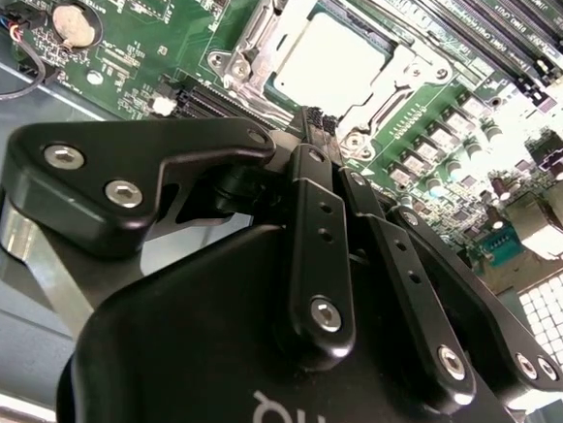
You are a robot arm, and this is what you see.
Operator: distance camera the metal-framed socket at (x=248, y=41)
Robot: 17.8cm
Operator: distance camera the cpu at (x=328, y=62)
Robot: 17.9cm
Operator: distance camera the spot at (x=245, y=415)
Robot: 5.6cm
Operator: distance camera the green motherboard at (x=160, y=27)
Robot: 18.5cm
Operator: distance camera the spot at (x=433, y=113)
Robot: 19.8cm
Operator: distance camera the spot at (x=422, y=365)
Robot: 7.2cm
